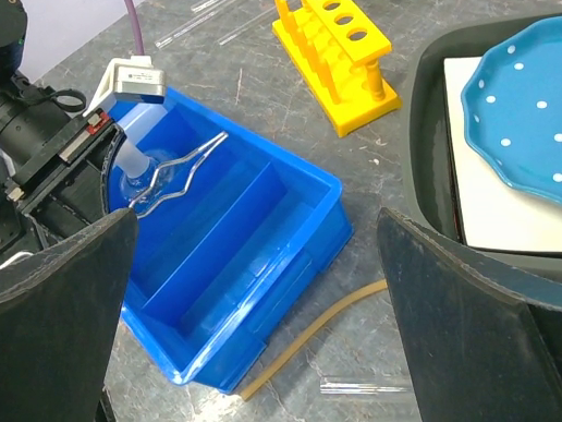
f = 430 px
Would a 40 centimetres advance of the TCP along its approach vector fall short of the dark tray @ <427, 152>? Write 1 for yes and 0 for no.

0

Determine whether the dark tray @ <427, 152> is positioned to the right of the gripper in the frame. Write 1 for yes and 0 for no.

1

